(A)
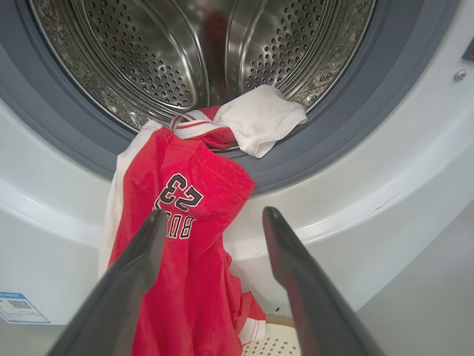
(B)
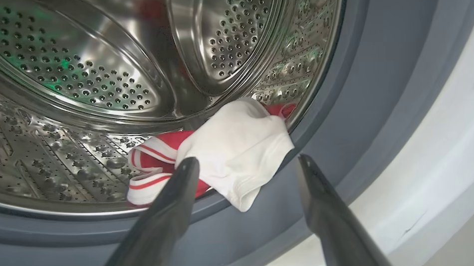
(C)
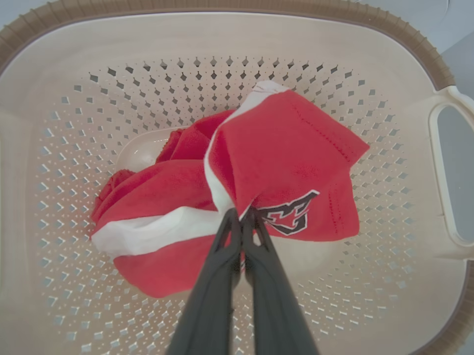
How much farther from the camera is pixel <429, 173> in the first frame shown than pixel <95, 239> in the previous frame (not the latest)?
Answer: 3.8cm.
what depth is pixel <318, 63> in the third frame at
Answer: 19.1cm.
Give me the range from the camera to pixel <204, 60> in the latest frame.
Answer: 20.7cm.
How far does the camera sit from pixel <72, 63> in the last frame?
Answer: 19.4cm.
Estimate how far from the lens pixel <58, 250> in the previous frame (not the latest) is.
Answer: 18.1cm.
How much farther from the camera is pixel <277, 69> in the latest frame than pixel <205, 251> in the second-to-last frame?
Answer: 3.3cm.
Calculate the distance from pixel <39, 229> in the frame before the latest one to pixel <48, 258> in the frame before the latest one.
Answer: 2.5cm.
